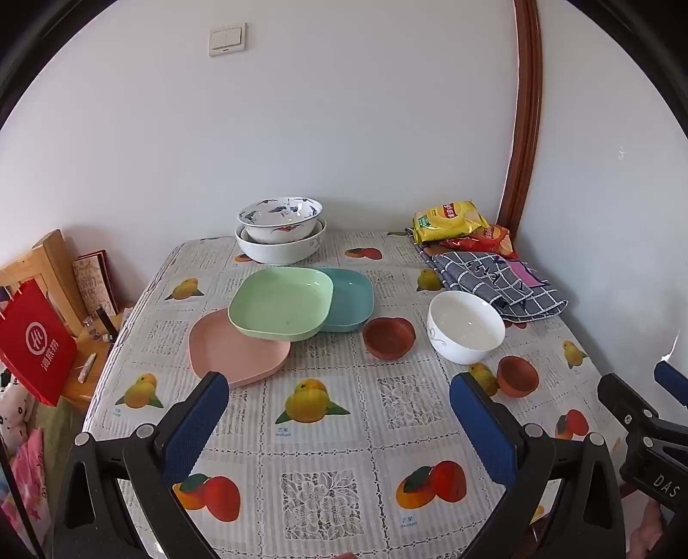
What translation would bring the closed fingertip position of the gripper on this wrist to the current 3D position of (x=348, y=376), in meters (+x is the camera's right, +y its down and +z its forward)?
(0.012, 0.066, 0.206)

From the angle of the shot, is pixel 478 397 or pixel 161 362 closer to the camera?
pixel 478 397

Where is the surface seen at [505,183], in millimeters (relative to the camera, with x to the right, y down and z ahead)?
(515, -360, 651)

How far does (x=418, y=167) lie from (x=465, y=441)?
624mm

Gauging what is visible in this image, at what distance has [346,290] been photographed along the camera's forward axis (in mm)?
463

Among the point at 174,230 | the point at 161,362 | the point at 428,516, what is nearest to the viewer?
the point at 428,516

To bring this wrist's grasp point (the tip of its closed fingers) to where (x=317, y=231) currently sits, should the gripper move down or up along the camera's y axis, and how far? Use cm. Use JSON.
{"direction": "up", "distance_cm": 17.9}

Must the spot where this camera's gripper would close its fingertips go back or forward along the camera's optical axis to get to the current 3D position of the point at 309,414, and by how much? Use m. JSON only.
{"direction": "forward", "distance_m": 0.161}

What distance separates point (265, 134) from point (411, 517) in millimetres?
725

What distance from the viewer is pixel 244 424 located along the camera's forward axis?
0.272 m

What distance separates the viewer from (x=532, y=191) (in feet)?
1.922

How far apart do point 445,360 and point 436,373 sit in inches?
1.11

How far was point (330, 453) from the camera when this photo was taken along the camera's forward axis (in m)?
0.254

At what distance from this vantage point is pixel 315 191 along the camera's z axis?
61.6cm

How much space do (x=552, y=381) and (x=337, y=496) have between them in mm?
368

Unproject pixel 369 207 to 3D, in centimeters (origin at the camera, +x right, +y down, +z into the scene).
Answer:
(7.8, -23.9, 66.1)

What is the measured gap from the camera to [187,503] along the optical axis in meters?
0.183

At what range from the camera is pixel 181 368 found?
1.064 ft

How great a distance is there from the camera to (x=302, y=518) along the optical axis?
19.3 centimetres

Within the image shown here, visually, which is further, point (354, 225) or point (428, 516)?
point (354, 225)

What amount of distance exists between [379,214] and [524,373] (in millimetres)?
523

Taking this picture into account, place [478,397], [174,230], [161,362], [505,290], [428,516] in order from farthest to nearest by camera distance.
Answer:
[174,230]
[505,290]
[161,362]
[428,516]
[478,397]

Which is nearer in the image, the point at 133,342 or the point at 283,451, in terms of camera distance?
the point at 283,451

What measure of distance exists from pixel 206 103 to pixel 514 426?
71.9 centimetres

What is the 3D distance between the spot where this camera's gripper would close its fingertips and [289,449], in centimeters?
18.7

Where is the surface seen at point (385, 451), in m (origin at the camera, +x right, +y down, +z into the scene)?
(0.050, 0.168, 0.256)

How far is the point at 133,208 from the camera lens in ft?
1.765
